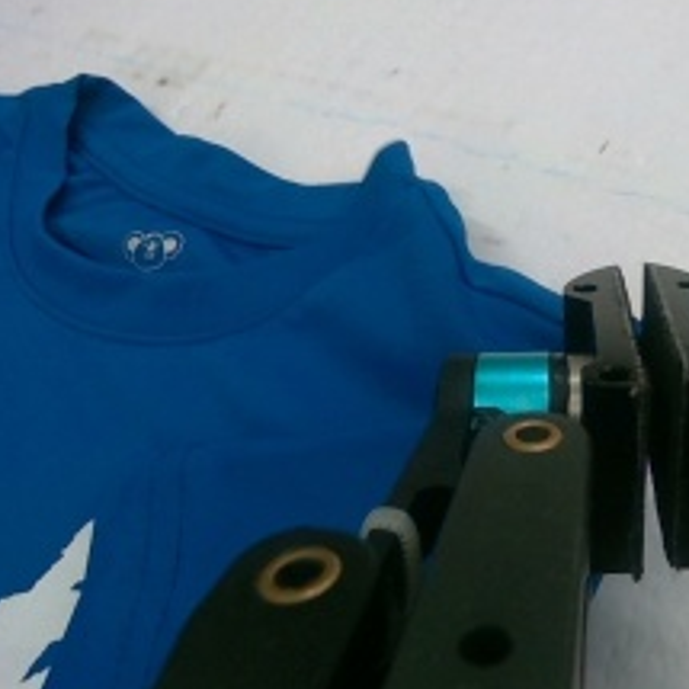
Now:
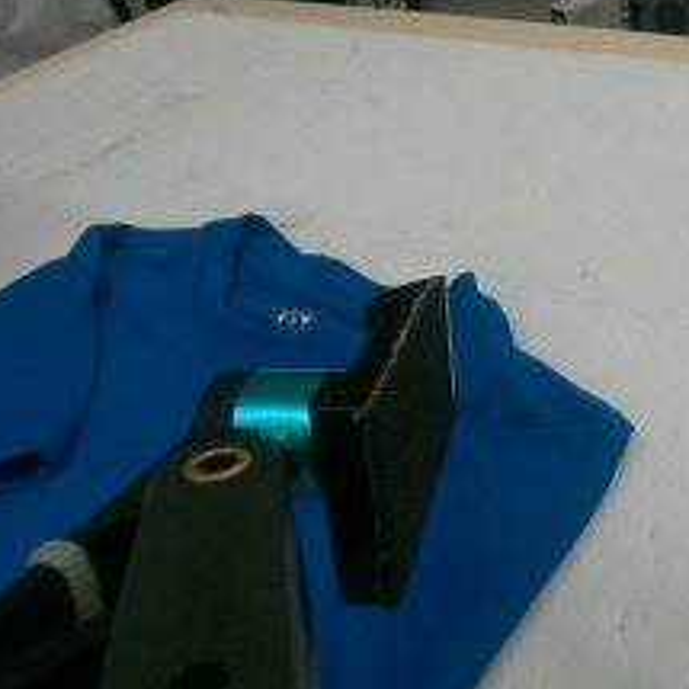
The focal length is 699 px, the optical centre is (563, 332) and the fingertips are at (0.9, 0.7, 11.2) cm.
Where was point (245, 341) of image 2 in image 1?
[79, 285]
